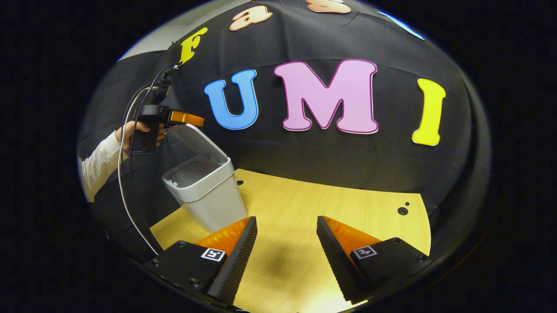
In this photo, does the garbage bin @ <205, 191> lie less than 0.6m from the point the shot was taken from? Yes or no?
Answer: yes
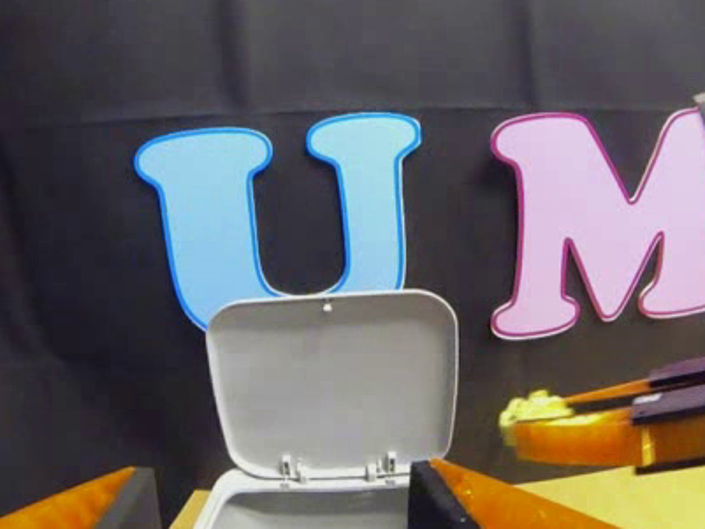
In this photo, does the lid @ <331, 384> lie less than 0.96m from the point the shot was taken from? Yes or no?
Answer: yes
